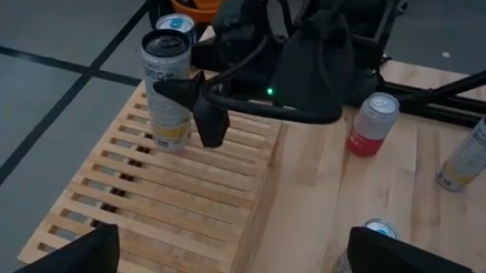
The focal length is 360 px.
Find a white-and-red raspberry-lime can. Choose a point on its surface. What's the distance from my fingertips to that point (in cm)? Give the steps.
Where the fingertips would meet: at (243, 247), depth ≈ 11.0 cm
White-and-red raspberry-lime can: at (378, 113), depth ≈ 64.5 cm
Forward = object depth - fingertip depth = 64.5 - 11.0 = 53.5 cm
Right of the fingertips ≈ 29.5 cm
Down from the fingertips ≈ -14.7 cm
Distance = sqrt(forward^2 + right^2 + down^2) = sqrt(53.5^2 + 29.5^2 + (-14.7)^2) = 62.8 cm
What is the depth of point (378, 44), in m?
0.323
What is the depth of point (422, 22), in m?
2.420
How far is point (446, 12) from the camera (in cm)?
248.8
